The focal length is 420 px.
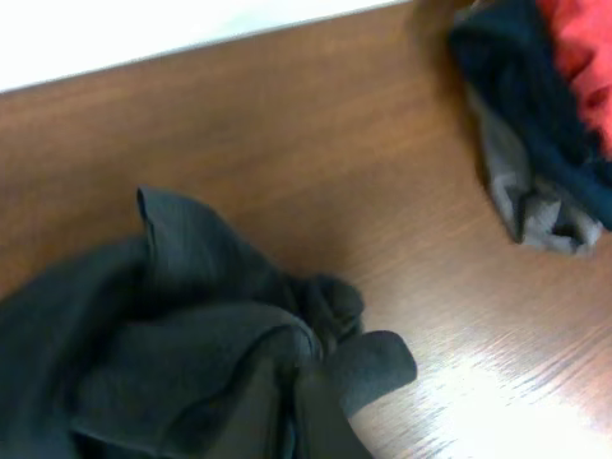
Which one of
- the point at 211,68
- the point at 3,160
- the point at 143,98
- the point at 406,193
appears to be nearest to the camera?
the point at 3,160

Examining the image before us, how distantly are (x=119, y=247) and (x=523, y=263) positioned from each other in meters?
0.378

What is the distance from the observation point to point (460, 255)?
1.314 feet

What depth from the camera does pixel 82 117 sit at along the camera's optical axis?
12.21 inches

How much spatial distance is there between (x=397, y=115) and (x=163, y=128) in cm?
22.1

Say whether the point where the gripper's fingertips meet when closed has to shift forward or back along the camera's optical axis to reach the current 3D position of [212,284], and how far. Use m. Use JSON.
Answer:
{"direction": "forward", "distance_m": 0.193}

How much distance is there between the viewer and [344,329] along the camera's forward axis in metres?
0.328

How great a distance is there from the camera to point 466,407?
1.213ft

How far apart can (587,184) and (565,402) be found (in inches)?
8.31

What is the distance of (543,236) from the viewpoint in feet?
1.347

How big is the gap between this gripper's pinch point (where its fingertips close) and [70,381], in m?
0.209

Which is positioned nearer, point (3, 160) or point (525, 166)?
point (3, 160)

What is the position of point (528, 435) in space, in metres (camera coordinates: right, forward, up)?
(0.205, 0.386, -0.190)

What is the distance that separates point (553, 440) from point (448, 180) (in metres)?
0.266

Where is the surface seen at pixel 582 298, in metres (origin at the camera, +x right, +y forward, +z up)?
(0.290, 0.441, -0.073)

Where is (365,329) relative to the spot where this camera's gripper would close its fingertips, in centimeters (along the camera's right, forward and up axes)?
(5.4, 25.7, -5.1)

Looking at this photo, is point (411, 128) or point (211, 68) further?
point (411, 128)

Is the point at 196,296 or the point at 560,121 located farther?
the point at 560,121

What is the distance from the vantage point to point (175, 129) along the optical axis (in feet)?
1.092

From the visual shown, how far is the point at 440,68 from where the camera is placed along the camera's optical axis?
0.441 m

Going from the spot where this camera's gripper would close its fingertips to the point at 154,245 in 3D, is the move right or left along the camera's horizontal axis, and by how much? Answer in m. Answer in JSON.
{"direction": "left", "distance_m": 0.097}

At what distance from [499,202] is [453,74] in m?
0.145

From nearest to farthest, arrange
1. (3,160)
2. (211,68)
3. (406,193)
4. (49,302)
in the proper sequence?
(49,302)
(3,160)
(211,68)
(406,193)

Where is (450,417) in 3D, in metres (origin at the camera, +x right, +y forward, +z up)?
(0.126, 0.363, -0.164)

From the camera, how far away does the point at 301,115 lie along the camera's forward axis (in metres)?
0.374

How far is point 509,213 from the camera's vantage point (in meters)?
0.419

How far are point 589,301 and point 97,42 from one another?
52.1 cm
